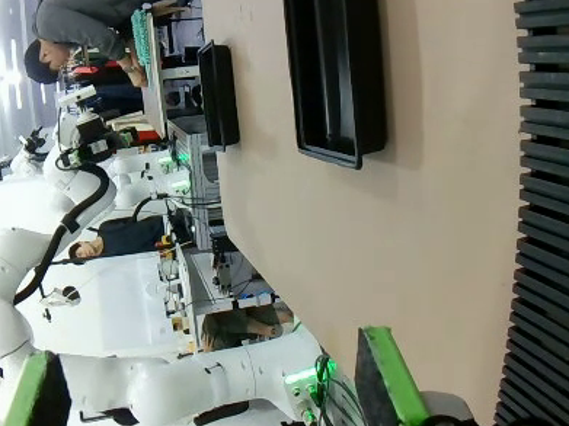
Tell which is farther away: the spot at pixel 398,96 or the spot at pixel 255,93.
spot at pixel 255,93
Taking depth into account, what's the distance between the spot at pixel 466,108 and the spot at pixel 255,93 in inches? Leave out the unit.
18.5
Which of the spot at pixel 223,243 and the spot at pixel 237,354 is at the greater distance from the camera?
spot at pixel 223,243
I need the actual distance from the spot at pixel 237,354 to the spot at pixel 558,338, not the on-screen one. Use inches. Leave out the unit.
33.8
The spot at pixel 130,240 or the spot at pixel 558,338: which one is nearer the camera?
spot at pixel 558,338
